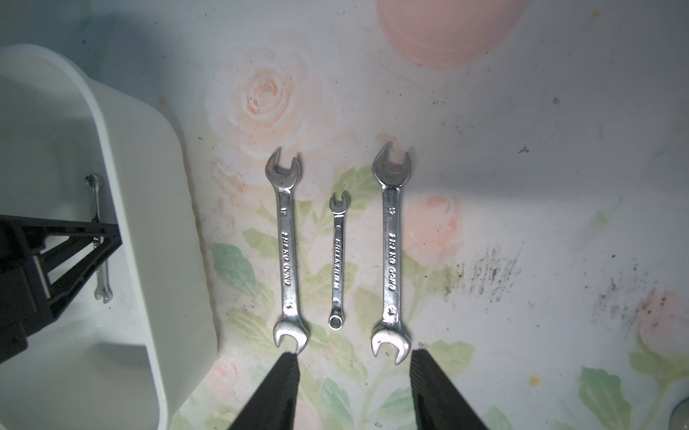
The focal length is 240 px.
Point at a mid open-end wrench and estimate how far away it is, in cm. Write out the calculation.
Position in the image: (336, 321)
Opposite edges: (338, 329), (339, 203)
Span in the image = sqrt((339 - 338)**2 + (329 - 203)**2) = 126 px
Real span ~ 9.4 cm
Depth = focal length * real span / span in the image = 240 * 9.4 / 126 = 17.9 cm
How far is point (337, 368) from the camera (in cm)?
20.1
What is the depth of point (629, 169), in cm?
14.9
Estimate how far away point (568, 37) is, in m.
0.145
